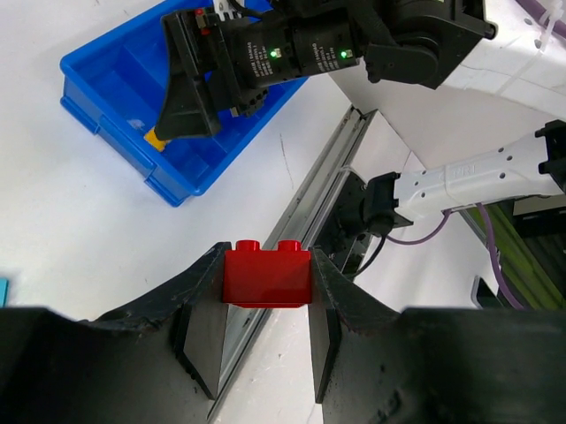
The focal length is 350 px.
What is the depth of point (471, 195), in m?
0.439
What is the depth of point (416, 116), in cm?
75.2
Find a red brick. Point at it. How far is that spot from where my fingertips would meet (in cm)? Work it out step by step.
Where the fingertips would meet: at (268, 254), depth ≈ 14.9 cm
Red brick: at (267, 273), depth ≈ 12.7 cm
Forward = object depth − fingertip depth = 12.7 − 14.9 = -2.2 cm
Right of the fingertips ≈ 0.0 cm
Down from the fingertips ≈ 0.5 cm
Distance = √(forward² + right² + down²) = √((-2.2)² + 0.0² + 0.5²) = 2.3 cm
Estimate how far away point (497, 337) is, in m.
0.032
